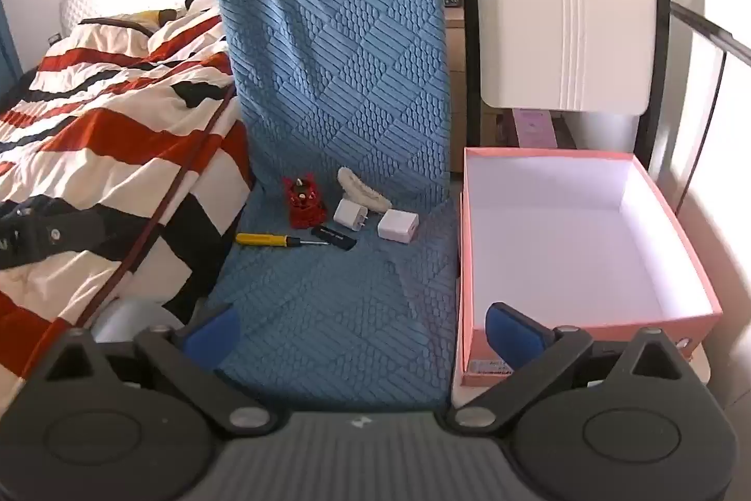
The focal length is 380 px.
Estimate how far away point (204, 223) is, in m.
0.60
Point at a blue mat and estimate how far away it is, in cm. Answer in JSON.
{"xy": [337, 309], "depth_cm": 56.0}
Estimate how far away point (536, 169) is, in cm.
56.0
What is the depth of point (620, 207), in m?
0.56
